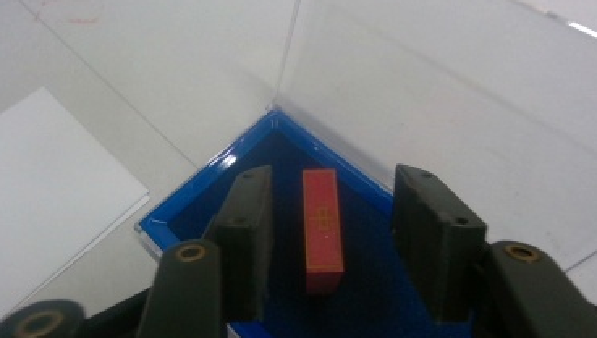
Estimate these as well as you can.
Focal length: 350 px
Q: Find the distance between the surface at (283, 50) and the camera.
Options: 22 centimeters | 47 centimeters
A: 22 centimeters
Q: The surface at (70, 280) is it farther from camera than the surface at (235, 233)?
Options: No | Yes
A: Yes
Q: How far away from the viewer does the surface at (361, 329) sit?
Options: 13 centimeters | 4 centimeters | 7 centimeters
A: 13 centimeters
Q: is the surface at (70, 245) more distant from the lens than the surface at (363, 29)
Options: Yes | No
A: No
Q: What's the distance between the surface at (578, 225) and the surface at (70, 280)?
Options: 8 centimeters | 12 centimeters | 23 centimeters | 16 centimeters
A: 23 centimeters
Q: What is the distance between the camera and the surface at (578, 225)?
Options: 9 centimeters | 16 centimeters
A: 16 centimeters
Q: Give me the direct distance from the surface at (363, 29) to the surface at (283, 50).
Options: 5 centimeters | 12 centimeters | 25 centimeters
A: 5 centimeters
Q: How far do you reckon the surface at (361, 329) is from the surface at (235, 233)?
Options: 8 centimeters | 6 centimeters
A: 8 centimeters
